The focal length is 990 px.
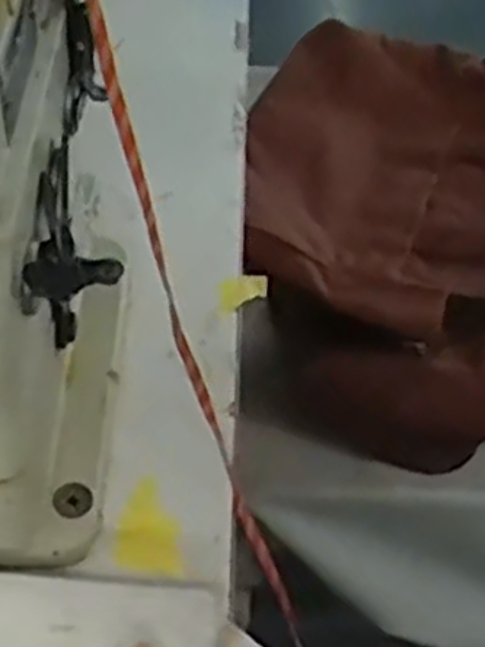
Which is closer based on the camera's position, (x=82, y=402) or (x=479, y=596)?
(x=82, y=402)

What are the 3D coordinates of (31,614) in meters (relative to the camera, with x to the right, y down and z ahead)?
(-0.073, 0.100, 0.348)

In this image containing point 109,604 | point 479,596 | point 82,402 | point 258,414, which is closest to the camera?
point 109,604

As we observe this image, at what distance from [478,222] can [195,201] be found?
0.806 ft

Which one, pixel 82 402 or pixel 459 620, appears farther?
pixel 459 620

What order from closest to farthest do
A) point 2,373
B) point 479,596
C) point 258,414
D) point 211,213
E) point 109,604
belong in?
point 2,373 → point 109,604 → point 211,213 → point 258,414 → point 479,596

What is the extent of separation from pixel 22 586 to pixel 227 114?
0.994ft

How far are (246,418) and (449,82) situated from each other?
0.315 metres

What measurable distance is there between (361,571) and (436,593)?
0.070m

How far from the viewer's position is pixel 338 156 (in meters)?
0.730

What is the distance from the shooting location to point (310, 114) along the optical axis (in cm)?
73.2

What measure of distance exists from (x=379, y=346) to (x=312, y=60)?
261 mm

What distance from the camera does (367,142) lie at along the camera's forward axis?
0.766 m

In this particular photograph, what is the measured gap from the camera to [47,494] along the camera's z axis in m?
0.389

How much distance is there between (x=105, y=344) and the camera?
0.439 m

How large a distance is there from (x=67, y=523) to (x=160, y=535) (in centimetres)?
3.8

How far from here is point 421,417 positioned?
0.637m

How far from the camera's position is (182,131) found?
0.556 metres

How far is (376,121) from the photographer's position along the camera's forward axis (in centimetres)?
77.6

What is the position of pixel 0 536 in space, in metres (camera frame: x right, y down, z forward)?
(-0.091, 0.080, 0.375)

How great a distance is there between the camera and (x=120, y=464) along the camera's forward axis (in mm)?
413

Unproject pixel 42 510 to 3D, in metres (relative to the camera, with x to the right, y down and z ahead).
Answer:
(-0.077, 0.072, 0.384)

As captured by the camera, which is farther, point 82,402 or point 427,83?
point 427,83
